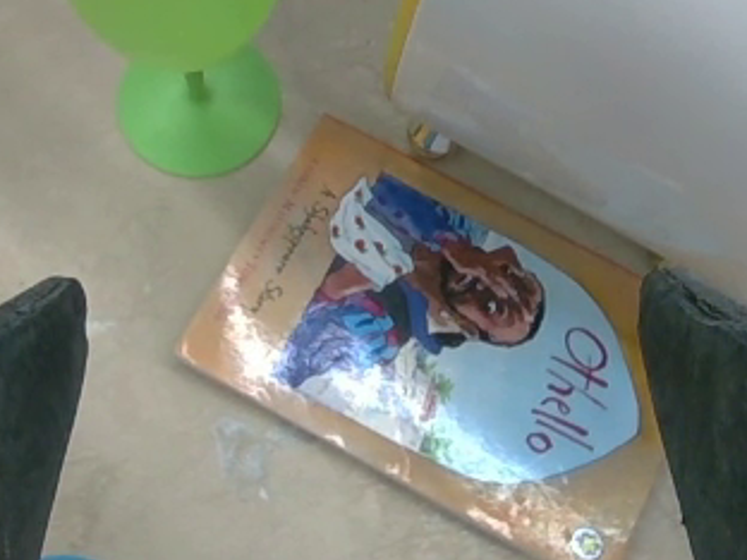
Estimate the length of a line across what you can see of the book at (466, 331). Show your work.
Physical span ≈ 12.9 cm
Endpoints: (390, 476), (527, 218)
Span in pixels = √((527 - 390)² + (476 - 218)²) = 292 px
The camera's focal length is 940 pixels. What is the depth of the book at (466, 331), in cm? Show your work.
Distance from the camera = focal length × physical span / span in pixels = 940 × 12.9 / 292 = 41.5 cm
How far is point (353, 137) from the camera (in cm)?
43.2
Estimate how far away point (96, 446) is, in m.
0.383
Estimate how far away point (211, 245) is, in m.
0.415
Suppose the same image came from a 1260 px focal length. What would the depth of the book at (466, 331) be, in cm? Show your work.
Distance from the camera = focal length × physical span / span in pixels = 1260 × 12.9 / 292 = 55.7 cm
